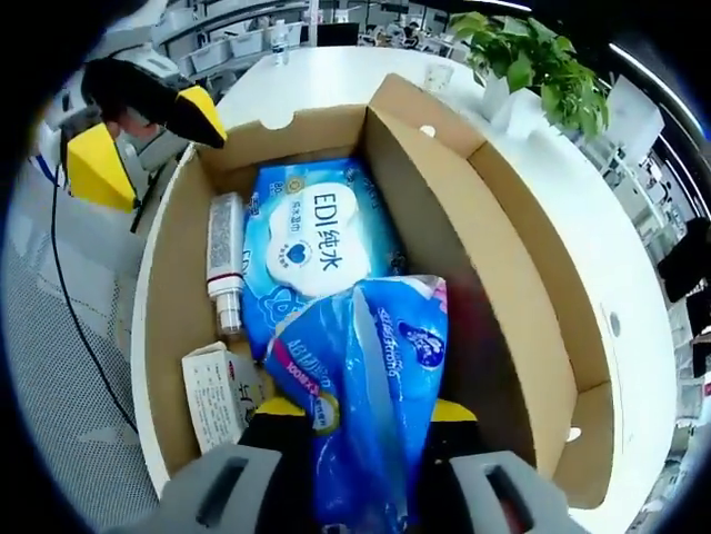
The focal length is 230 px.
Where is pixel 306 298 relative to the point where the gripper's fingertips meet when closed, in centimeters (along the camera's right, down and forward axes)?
(-5.0, -4.7, 2.3)

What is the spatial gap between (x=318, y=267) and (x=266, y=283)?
0.038 meters

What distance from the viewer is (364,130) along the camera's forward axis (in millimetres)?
174

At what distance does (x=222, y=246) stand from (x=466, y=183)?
0.199m

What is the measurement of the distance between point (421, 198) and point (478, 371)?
0.096 m

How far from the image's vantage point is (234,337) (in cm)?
14.7

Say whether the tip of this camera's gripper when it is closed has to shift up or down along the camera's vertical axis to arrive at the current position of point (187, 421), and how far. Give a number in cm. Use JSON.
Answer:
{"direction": "down", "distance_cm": 1.7}

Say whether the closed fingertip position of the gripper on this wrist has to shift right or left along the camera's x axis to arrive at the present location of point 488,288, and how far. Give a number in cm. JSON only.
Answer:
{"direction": "right", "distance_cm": 4.2}

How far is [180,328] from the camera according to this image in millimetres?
104

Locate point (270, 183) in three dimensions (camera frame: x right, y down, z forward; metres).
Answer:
(-0.083, -0.090, 0.180)

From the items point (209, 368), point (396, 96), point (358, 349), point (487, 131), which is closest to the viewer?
point (358, 349)

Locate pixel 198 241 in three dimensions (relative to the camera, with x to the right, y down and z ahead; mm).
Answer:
(-125, -33, 141)

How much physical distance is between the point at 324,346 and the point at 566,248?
0.733 ft

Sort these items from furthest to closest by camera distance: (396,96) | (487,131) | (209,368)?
(487,131), (396,96), (209,368)

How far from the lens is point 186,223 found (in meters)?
0.126

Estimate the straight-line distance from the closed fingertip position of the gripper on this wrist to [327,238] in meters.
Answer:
0.106

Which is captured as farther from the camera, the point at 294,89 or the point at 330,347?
the point at 294,89

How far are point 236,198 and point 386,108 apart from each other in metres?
0.153

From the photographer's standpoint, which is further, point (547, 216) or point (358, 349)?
point (547, 216)

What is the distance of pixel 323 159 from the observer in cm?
19.4

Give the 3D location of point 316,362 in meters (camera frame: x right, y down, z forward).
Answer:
(-0.017, 0.026, 0.077)

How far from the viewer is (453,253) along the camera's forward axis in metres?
0.107

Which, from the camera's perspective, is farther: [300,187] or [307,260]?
[300,187]

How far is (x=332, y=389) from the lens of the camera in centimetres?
7.3

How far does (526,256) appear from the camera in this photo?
6.87 inches

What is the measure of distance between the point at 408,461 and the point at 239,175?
23.6cm

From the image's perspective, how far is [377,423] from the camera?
6.5 cm
